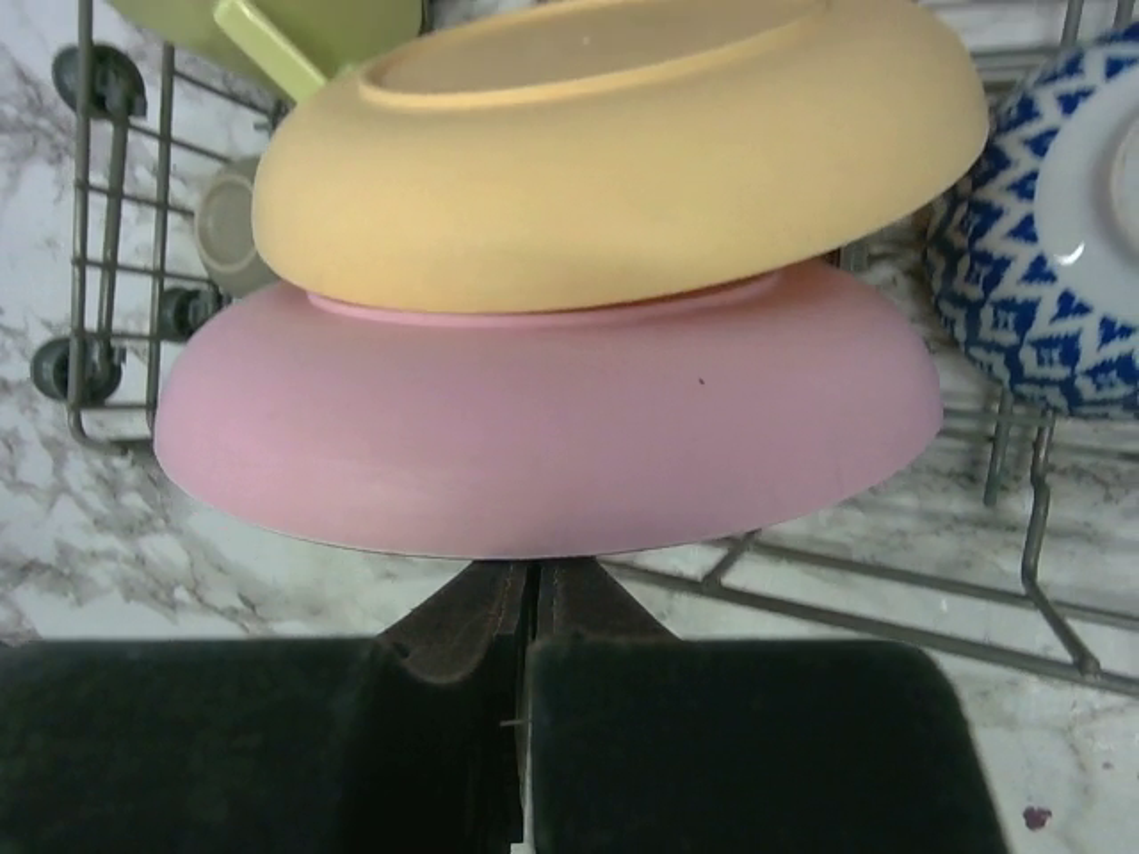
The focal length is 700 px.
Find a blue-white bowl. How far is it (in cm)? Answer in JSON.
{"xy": [1034, 235], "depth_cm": 18.2}
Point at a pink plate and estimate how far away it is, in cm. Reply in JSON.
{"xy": [721, 410], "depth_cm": 11.4}
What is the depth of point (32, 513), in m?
0.457
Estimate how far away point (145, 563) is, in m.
0.417
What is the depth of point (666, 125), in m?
0.120
